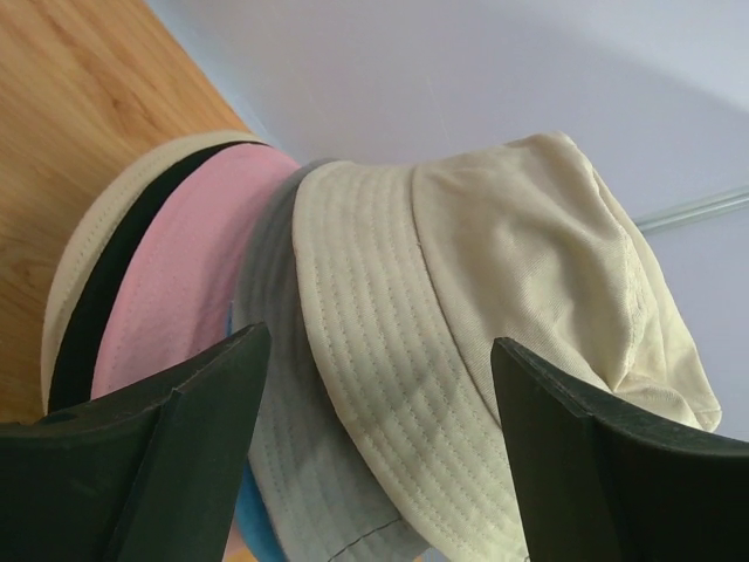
Input: Do the gripper's fingertips sit within 10 cm of the grey hat at (331, 512), measured in a straight line? Write 1 for yes and 0 for no.
Output: 1
Input: in this photo, which way does the pink hat at (170, 309) have to slide to end up at the cream hat at (430, 260): right or left?
Output: Right.
Input: Is the gripper's fingertip position past the pink hat at (170, 309) after moving 1.2 cm forward? Write 1 for yes and 0 for no.
Output: 0
Input: Compared to the grey hat at (331, 512), which way vertically is the cream hat at (430, 260) in the image, down or up?
Output: Up.
